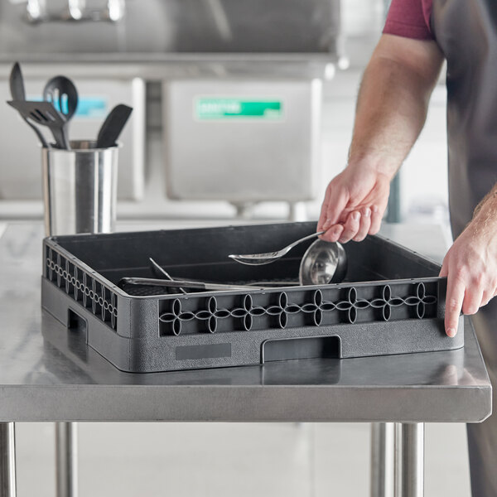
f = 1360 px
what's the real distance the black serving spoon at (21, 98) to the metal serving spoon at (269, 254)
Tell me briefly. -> approx 2 ft
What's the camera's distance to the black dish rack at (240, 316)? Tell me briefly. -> Looks like 6 ft.
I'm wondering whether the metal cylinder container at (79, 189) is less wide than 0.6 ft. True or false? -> true
